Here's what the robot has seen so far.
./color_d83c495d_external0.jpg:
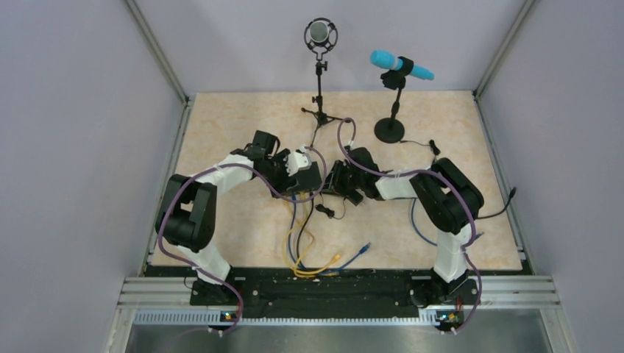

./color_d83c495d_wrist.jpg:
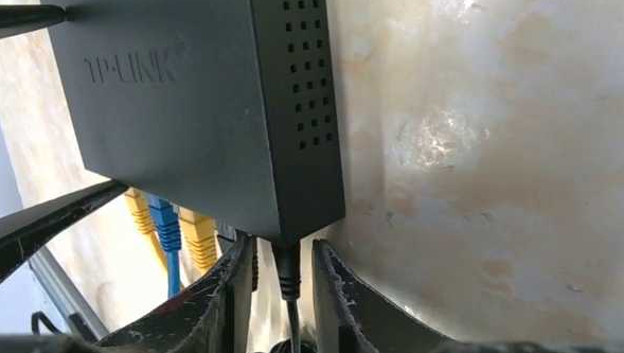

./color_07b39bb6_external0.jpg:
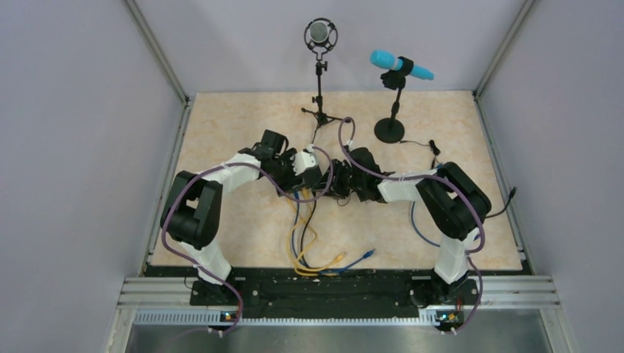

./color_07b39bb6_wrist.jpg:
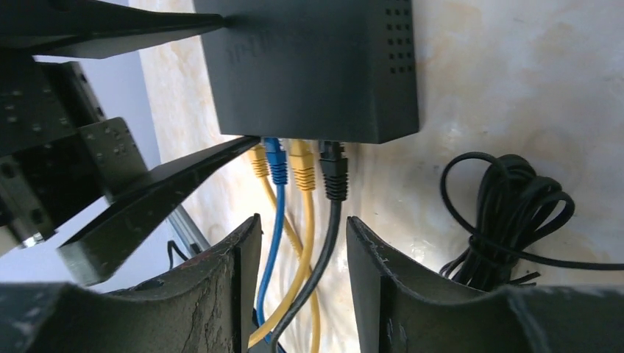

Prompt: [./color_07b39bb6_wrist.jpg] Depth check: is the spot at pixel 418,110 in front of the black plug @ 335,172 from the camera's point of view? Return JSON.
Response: {"answer": true}

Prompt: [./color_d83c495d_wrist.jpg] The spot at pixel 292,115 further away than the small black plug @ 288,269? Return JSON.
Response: {"answer": false}

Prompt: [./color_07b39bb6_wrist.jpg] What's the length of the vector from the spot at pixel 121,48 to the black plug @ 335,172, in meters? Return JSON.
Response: {"answer_m": 0.131}

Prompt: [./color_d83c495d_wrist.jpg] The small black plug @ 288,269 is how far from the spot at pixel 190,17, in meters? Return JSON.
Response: {"answer_m": 0.079}

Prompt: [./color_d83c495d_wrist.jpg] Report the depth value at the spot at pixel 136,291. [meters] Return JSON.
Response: {"answer_m": 0.320}

